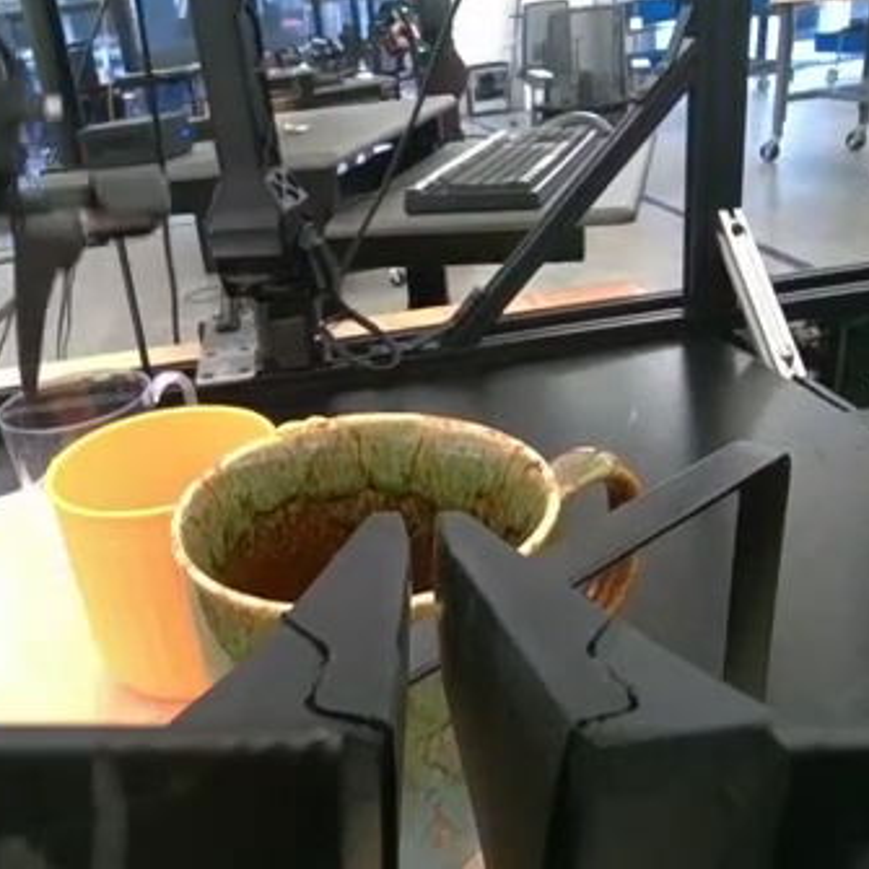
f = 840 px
The left-right offset of the orange mug seen at column 120, row 476 with respect to the end effector is 101 mm left.
Horizontally, the handle seen at column 587, row 468 is offset from the gripper to the right.
In the pointing direction, the distance still to close between the jaws and the handle seen at column 587, row 468 is 133 mm.
